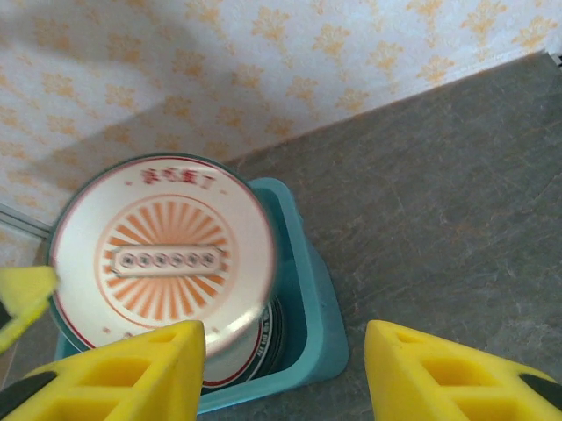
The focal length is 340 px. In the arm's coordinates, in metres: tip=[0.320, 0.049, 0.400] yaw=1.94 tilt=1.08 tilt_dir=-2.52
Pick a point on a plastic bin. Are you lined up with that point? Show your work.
Plastic bin: pixel (317, 348)
Going straight down, the gripper lands at: (429, 404)
Offset right in the picture ≈ -0.064 m
Offset up in the picture ≈ 0.034 m
Picture right, in the arm's axes = (cos(yaw), sin(yaw)) = (cos(1.94), sin(1.94)) = (-0.361, 0.933)
Picture up, in the arm's axes = (-sin(yaw), cos(yaw)) = (-0.933, -0.361)
Move = offset right × picture right + offset up × picture up = -0.064 × (-0.361, 0.933) + 0.034 × (-0.933, -0.361) = (-0.009, -0.072) m
Target = tip + move = (0.320, 0.049) + (-0.009, -0.072) = (0.311, -0.023) m
Length of the move = √((-0.009)² + (-0.072)²) = 0.073 m
Lined up (within 0.02 m)? 0.073 ≥ 0.02, so no
